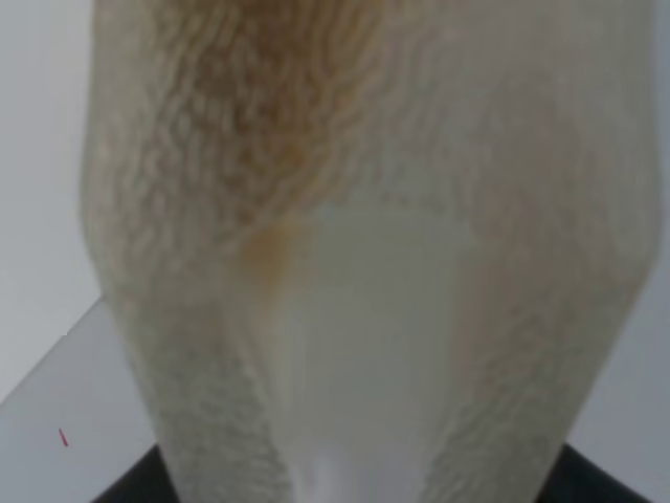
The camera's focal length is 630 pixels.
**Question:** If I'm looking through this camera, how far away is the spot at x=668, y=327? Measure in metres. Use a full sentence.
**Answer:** The spot at x=668, y=327 lies at roughly 0.259 m from the camera.

